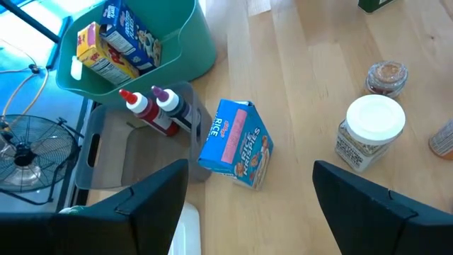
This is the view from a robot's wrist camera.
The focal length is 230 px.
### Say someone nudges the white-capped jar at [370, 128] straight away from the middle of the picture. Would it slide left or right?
right

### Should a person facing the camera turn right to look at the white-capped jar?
no

